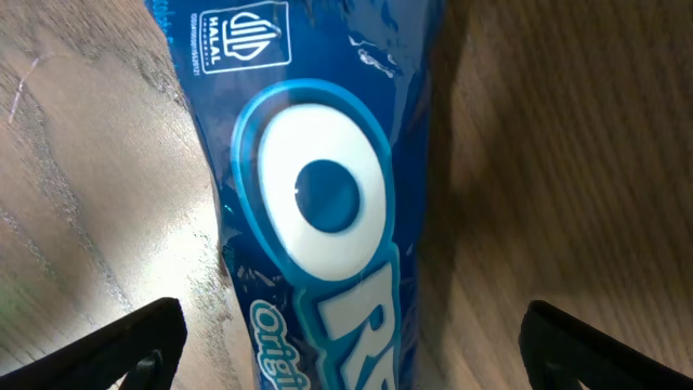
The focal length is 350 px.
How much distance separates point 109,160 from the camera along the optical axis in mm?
99

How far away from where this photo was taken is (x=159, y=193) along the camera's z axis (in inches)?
3.98

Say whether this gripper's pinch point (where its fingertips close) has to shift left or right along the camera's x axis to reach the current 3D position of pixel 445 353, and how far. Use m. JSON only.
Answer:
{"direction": "right", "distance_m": 0.033}

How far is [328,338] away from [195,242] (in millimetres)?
61

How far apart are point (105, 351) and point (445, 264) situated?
0.280 ft

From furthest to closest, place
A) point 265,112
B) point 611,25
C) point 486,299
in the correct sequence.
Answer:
1. point 486,299
2. point 611,25
3. point 265,112

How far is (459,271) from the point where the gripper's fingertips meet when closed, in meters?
0.037

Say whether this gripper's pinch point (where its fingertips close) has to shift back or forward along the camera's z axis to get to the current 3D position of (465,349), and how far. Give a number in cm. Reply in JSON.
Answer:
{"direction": "forward", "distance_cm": 1.9}

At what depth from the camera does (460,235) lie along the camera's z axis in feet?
0.330

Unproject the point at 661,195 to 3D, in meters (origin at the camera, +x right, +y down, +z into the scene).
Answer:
(0.084, 0.000, 0.093)

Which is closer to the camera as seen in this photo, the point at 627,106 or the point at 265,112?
the point at 265,112

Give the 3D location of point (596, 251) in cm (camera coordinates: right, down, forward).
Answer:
(7.1, 1.6, 10.0)

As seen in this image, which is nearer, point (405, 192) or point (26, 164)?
point (405, 192)

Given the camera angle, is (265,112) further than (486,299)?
No

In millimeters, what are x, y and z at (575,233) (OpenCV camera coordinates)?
(64, 11, 98)

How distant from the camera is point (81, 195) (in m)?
0.103

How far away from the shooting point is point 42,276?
0.373ft

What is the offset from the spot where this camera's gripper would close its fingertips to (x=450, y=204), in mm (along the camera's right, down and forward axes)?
(29, -31, 2)

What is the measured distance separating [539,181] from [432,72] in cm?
4.1

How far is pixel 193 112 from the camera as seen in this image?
2.28 inches

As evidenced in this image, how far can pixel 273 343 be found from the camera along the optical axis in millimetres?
66

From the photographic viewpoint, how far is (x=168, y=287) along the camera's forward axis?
4.42 inches

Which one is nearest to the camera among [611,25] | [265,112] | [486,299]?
[265,112]

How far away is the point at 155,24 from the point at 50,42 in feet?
0.094

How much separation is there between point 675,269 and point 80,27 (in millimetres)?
174

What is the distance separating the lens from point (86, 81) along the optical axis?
3.61 inches

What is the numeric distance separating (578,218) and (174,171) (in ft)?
0.373
